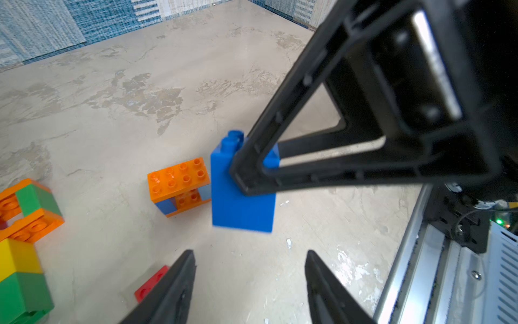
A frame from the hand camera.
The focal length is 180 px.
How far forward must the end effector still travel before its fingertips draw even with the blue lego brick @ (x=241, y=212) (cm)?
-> 0.8cm
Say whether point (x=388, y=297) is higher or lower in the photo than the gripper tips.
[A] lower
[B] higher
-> A
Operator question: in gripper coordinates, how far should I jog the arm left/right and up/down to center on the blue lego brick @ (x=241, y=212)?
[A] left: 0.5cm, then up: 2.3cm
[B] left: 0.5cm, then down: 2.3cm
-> A
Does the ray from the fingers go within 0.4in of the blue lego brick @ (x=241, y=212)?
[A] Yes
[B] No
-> B
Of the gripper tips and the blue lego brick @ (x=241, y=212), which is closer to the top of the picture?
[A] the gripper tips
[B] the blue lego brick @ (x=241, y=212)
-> B
